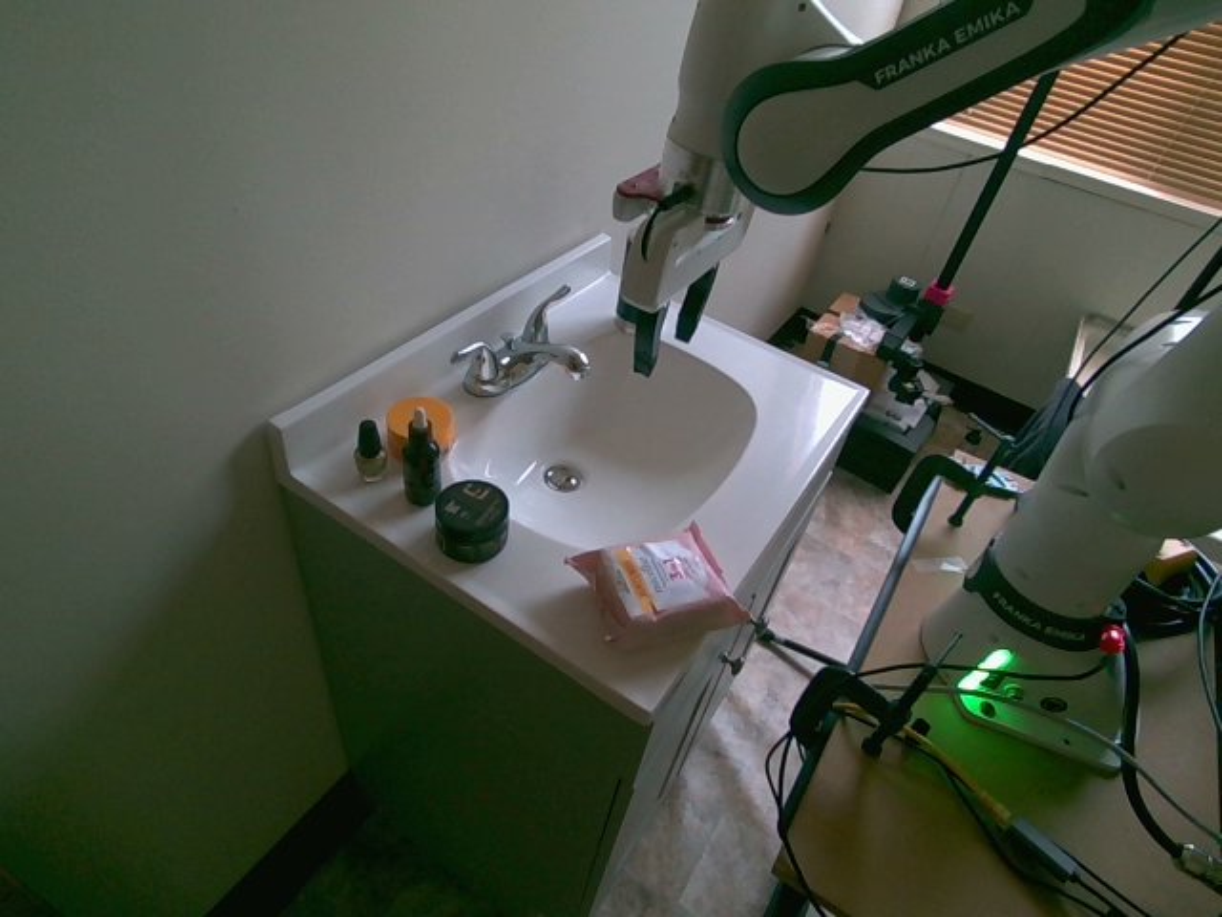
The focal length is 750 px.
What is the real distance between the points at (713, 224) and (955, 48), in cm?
25.4
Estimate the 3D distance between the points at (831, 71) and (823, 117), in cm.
2.8
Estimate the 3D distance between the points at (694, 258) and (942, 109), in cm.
26.1
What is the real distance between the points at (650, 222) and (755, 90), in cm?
13.6
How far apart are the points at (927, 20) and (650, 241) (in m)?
0.250
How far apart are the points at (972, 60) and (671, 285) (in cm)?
29.0
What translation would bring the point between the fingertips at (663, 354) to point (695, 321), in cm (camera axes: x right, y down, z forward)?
3.5, -3.6, 0.6
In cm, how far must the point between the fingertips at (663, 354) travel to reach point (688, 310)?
5.5
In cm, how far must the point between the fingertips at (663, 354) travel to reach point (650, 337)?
7.3
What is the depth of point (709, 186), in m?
0.641
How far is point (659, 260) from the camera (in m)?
0.638
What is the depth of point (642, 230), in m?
0.638
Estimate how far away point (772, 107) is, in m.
0.505
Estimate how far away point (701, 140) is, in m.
0.623
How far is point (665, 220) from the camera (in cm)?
63.6
